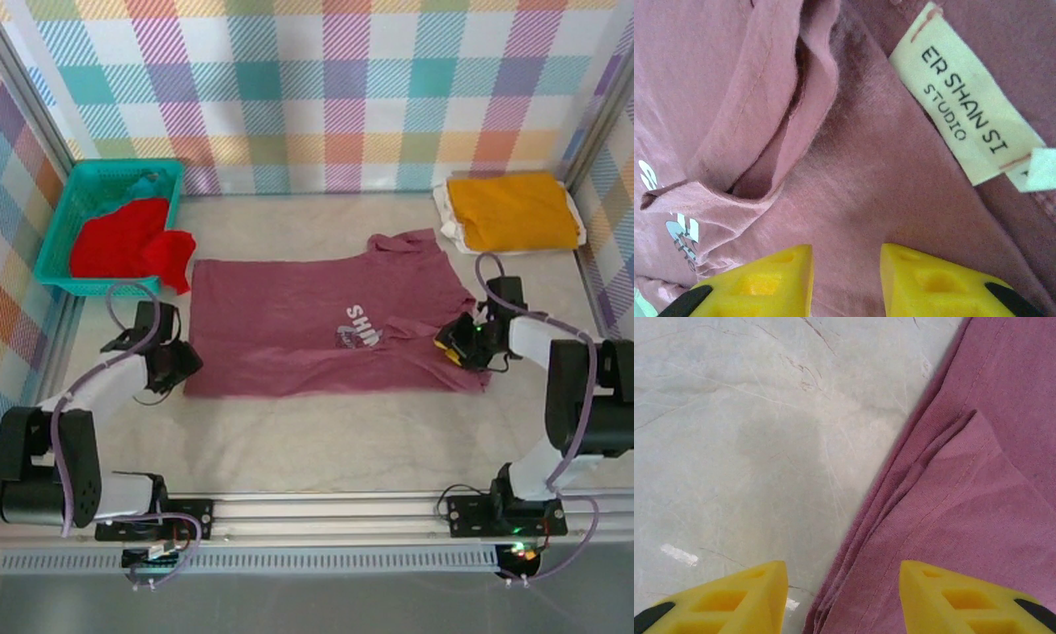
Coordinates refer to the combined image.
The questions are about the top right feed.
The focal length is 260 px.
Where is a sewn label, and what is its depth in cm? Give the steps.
Position in the image: (964, 129)
Endpoints: (907, 32), (1011, 168)
Span in pixels = sqrt((1011 - 907)^2 + (168 - 32)^2) = 171 px
True span: about 3.9 cm
Depth = focal length * true span / span in pixels = 260 * 3.9 / 171 = 5.9 cm
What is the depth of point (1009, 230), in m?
0.065
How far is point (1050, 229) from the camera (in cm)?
6.1
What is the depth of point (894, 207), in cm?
7.9
